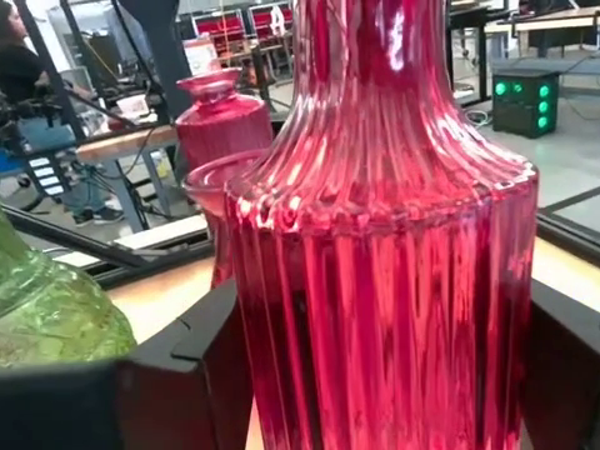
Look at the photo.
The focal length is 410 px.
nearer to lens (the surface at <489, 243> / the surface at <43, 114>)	the surface at <489, 243>
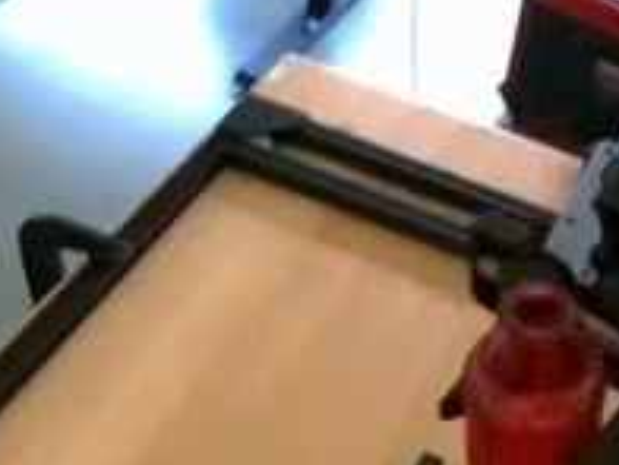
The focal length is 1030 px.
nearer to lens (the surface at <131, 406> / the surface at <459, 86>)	the surface at <131, 406>
